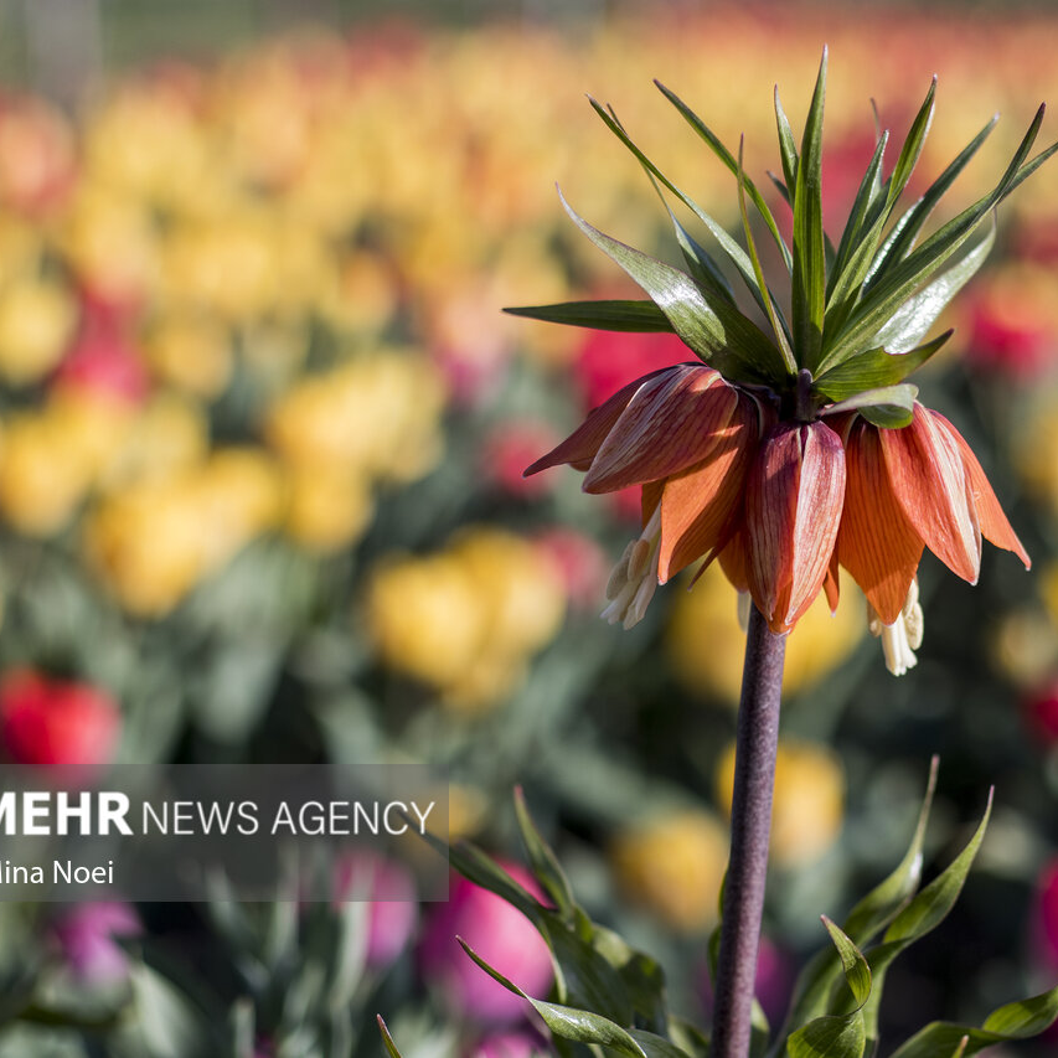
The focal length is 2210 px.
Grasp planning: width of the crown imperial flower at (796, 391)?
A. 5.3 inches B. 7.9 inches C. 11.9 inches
A. 5.3 inches
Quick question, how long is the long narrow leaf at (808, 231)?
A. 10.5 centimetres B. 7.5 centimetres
B. 7.5 centimetres
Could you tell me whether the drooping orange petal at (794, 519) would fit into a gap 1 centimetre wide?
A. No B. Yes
A. No
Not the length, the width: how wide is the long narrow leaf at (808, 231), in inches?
0.3 inches
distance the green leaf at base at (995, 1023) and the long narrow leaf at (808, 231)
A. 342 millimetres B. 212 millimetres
B. 212 millimetres
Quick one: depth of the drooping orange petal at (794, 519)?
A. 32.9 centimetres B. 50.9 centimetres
B. 50.9 centimetres
